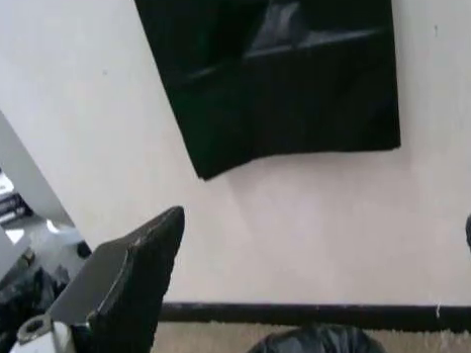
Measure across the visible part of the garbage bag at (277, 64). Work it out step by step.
True span ≈ 30.2 cm
Endpoints: (160, 74), (393, 56)
Span in pixels = √((393 − 160)² + (74 − 56)²) = 234 px
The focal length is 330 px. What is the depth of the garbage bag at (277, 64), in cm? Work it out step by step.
Depth = focal length × true span / span in pixels = 330 × 30.2 / 234 = 42.6 cm
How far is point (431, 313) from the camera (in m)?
0.634
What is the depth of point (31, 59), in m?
0.554
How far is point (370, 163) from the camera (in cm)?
50.6
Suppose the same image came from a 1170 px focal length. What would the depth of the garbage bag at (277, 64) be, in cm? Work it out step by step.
Depth = focal length × true span / span in pixels = 1170 × 30.2 / 234 = 151.0 cm
